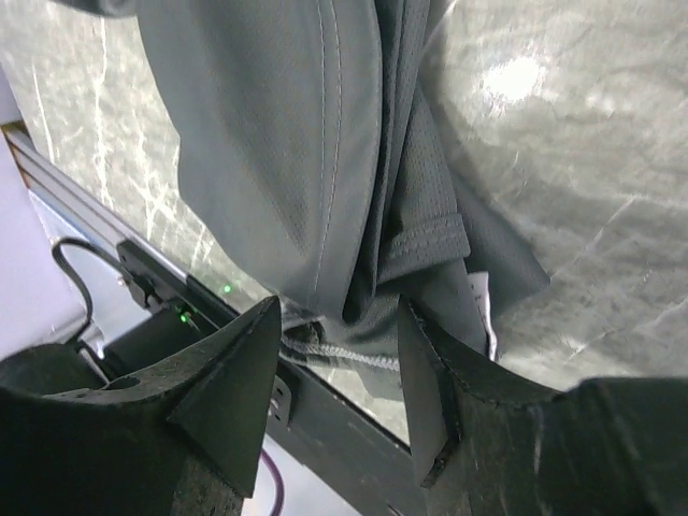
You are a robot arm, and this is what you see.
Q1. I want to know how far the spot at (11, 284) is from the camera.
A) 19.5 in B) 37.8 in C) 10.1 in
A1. A)

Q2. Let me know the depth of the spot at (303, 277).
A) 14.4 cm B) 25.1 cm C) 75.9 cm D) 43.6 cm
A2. A)

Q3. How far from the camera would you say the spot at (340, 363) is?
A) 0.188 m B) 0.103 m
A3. A)

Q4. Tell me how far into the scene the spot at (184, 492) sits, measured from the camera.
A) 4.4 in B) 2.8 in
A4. B)

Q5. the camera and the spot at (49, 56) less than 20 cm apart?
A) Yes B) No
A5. B)

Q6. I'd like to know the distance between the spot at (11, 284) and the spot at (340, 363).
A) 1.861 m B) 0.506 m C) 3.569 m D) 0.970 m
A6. B)

